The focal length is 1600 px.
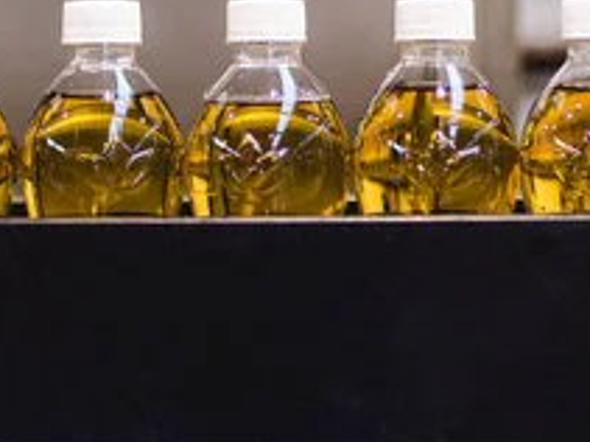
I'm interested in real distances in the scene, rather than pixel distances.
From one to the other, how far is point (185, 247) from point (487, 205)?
0.67 ft

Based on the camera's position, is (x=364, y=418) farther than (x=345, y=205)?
No

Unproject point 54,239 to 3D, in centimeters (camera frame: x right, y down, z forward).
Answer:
(-11, 1, 74)

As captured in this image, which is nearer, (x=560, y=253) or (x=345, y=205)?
(x=560, y=253)

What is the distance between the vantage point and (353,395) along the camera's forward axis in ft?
2.49

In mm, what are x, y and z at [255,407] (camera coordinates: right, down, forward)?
(-19, 88, 758)

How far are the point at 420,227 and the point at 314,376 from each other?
3.4 inches

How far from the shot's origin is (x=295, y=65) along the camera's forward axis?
896 millimetres

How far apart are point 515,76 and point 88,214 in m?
0.69

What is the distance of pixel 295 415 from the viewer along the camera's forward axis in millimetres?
760

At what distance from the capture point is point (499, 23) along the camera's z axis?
4.71 ft

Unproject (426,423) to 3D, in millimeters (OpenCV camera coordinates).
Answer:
(61, 95, 761)

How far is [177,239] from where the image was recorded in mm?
742

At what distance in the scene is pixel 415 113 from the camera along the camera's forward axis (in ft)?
2.88

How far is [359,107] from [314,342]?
0.69m

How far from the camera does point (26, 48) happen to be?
1.43 m

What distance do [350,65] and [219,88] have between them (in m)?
0.55

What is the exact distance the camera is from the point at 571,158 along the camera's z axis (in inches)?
34.5

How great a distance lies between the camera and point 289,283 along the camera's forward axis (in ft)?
2.47

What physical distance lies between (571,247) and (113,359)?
219 mm

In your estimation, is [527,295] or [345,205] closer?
[527,295]
